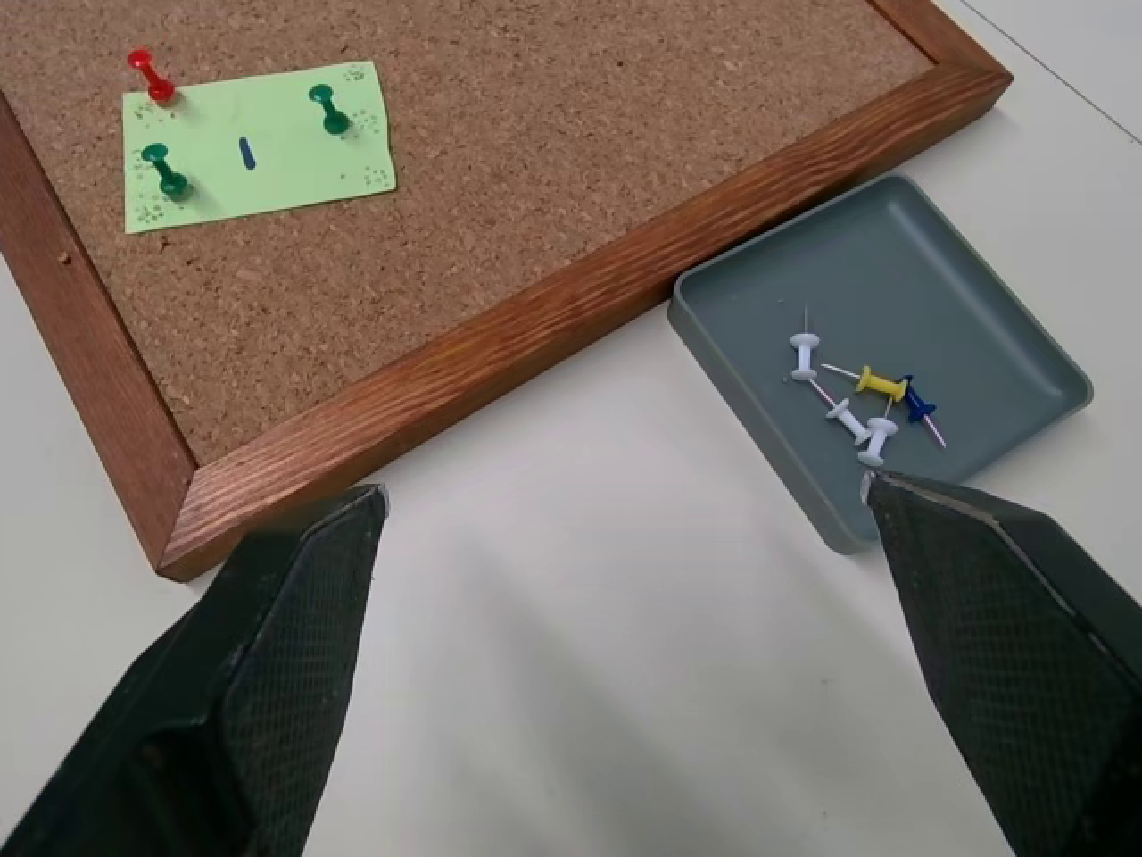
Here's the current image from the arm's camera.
Operator: From the point of view of a person staring straight into this camera, is the tray at pixel column 902, row 299 toward their left or right?
Robot: left
Operator: Which way, right or left, should the robot turn its wrist to bring the tray at pixel column 902, row 299 to the middle of the picture?
Robot: right
Operator: In a horizontally flipped print of this photo, which half, right or left, should you tell a friend to check for the green pushpin at pixel column 334, row 124?
Robot: right
Operator: If the robot turns its camera a little to the left, does the green note move toward the middle of the view?
Robot: yes
